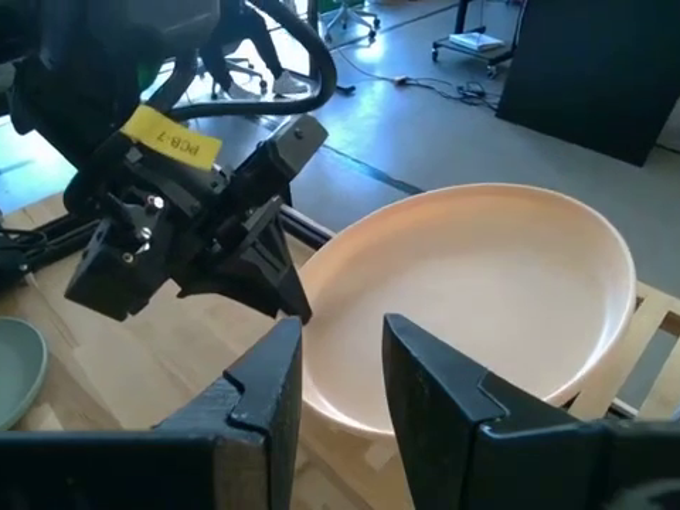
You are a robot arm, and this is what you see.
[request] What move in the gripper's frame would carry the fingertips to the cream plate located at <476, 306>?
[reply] 0.086 m right; 0.058 m down; 0.130 m forward
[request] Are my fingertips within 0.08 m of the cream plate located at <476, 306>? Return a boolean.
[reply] False
